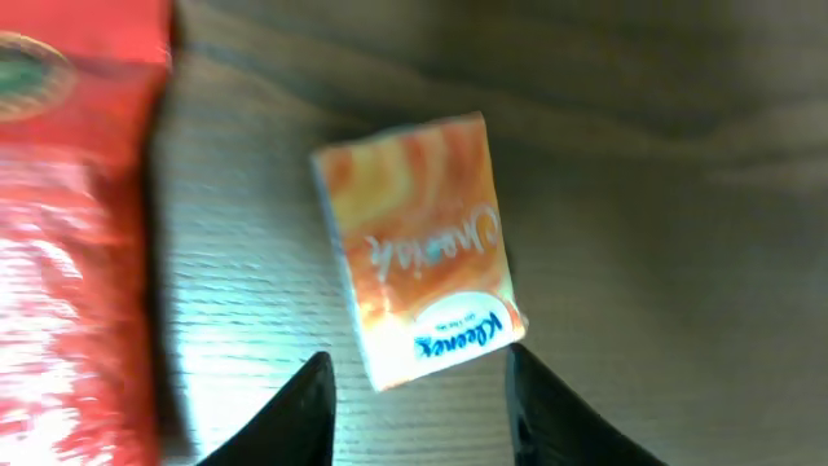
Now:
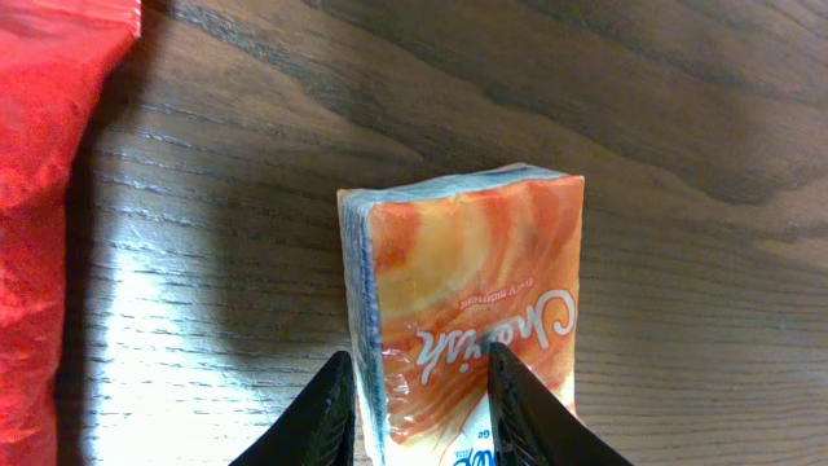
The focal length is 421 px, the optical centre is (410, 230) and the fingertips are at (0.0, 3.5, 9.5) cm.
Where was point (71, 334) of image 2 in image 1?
[149, 269]
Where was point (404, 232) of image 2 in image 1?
[343, 169]
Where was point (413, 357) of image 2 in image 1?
[368, 259]
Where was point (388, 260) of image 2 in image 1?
[335, 190]
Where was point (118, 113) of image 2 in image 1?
[165, 121]
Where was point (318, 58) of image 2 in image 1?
[290, 66]
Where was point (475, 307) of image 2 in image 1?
[413, 222]
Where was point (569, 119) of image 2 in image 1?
[492, 83]
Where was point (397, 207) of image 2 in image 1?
[336, 151]
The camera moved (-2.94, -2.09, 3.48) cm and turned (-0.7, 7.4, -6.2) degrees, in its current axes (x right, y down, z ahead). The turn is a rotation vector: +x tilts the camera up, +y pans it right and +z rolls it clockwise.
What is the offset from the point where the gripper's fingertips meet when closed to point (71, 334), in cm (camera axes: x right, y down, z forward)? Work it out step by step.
Same point in image 1: (149, 269)
Lens distortion: small
With the camera's turn undone = (149, 269) rotated by (0.7, -7.4, 6.2) degrees = (64, 233)
Disparity in y = 233 − 334 = -101 px
Pixels from centre = 233 − 230 = 3 px
Depth = (focal length × move down − pixels from centre × move ahead) ÷ disparity = (421 × (-2.09) − 3 × 3.48) ÷ (-101) = (-879.89 − 10.44) ÷ (-101) = -890.33 ÷ (-101) = 8.8 cm
Right of the camera = (x − centre x) × depth ÷ focal length = (71 − 410) × 8.8 ÷ 421 = -7.1 cm
Down from the camera = (y − centre y) × depth ÷ focal length = (334 − 230) × 8.8 ÷ 421 = 2.2 cm
Offset = (right, down, depth) − fingertips = (-7.1, 2.2, 8.8) − (0.0, 3.5, 9.5) = (-7.1, -1.3, -0.7) cm
Between the fingers? no
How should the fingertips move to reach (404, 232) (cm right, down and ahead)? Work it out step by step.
Same point in image 1: (343, 169)
Lens distortion: small
With the camera's turn undone = (343, 169) rotated by (0.7, -7.4, 6.2) degrees = (293, 152)
Disparity in x = 293 − 404 = -111 px
Pixels from centre = 293 − 410 = -117 px
Depth = (focal length × move right − pixels from centre × move ahead) ÷ disparity = (421 × (-2.94) − (-117) × 3.48) ÷ (-111) = (-1237.74 − (-407.16)) ÷ (-111) = -830.58 ÷ (-111) = 7.5 cm
Right of the camera = (x − centre x) × depth ÷ focal length = (404 − 410) × 7.5 ÷ 421 = -0.1 cm
Down from the camera = (y − centre y) × depth ÷ focal length = (232 − 230) × 7.5 ÷ 421 = 0.0 cm
Offset = (right, down, depth) − fingertips = (-0.1, 0.0, 7.5) − (0.0, 3.5, 9.5) = (-0.1, -3.5, -2.0) cm
Between the fingers? no
